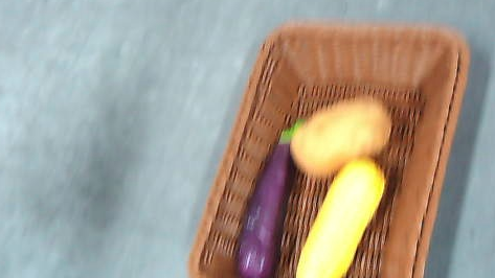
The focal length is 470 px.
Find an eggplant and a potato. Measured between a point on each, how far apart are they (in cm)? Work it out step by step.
Eggplant: at (263, 216), depth ≈ 42.5 cm
Potato: at (341, 136), depth ≈ 41.4 cm
Gap in the image plane ≈ 9.9 cm
Depth gap = 42.5 - 41.4 = 1.1 cm
Distance = sqrt(gap in the image plane^2 + depth gap^2) = sqrt(9.9^2 + 1.1^2) = 10.0 cm
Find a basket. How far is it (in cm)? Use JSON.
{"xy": [433, 180], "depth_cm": 38.7}
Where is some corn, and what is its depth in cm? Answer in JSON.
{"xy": [339, 230], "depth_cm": 40.4}
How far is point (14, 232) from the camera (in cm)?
56.7
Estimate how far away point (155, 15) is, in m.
0.622
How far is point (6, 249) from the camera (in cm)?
56.1
